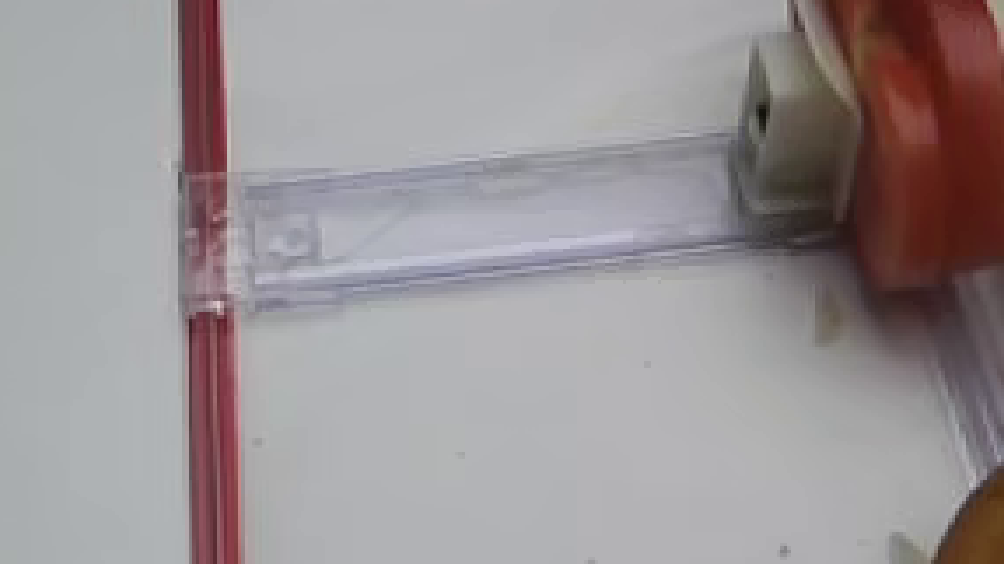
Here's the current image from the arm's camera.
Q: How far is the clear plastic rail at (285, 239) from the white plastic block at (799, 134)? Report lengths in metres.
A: 0.122
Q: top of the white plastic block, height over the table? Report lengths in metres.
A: 0.048
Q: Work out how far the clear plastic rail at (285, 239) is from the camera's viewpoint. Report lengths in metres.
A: 0.405
